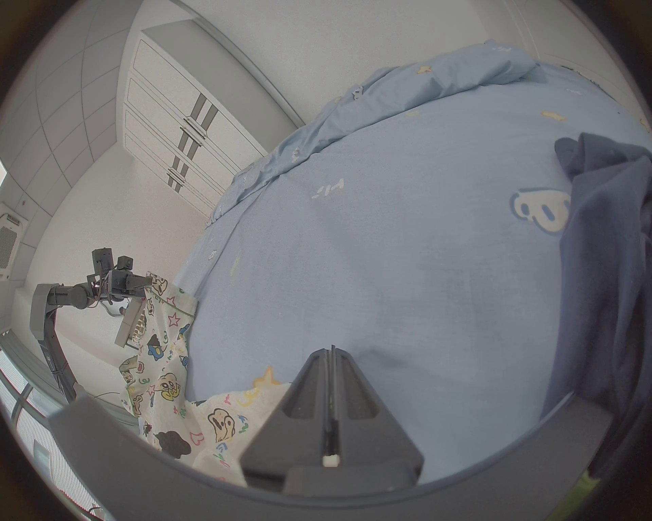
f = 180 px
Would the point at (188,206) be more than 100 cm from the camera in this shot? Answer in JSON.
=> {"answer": true}
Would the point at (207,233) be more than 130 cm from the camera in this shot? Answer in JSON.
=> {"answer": false}
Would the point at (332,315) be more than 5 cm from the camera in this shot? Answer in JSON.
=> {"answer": true}
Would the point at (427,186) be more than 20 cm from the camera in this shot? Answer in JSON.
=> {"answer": false}
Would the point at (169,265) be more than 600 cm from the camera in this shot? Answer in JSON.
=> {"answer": false}
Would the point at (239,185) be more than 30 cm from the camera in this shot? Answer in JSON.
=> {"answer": true}
